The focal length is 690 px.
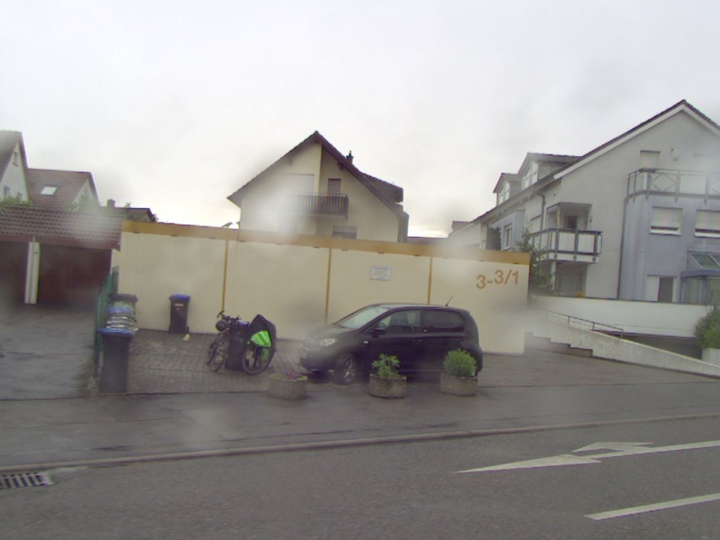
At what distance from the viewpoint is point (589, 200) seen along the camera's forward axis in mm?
33086

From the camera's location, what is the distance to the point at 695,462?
7.79m

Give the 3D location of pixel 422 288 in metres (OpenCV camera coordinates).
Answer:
(1.80, 0.55, 20.59)

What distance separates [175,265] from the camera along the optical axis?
63.0 ft

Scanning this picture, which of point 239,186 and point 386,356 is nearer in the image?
point 386,356

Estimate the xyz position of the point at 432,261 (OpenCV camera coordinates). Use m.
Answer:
(2.09, -0.22, 20.68)

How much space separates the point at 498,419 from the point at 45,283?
1956 centimetres

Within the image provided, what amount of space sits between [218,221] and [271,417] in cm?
1131

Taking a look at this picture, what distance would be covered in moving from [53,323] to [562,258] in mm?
23614

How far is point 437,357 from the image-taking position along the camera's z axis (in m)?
12.5

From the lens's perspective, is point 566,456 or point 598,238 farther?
point 598,238

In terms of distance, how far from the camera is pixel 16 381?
10.2 meters

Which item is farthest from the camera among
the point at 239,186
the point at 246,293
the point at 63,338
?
the point at 239,186

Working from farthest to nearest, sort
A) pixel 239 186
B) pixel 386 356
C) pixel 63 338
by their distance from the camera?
pixel 239 186
pixel 63 338
pixel 386 356

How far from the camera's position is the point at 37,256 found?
24.1 metres

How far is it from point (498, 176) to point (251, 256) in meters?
27.9

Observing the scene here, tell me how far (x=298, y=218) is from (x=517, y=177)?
492 inches

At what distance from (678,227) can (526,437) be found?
25.9 m

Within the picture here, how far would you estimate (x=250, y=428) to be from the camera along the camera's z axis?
8.36m

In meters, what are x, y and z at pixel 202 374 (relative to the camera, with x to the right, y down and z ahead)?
(-2.74, 1.75, 11.69)

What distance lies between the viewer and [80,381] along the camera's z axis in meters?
10.6

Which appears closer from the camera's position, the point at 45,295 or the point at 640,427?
the point at 640,427

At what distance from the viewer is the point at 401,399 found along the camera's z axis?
11.0m
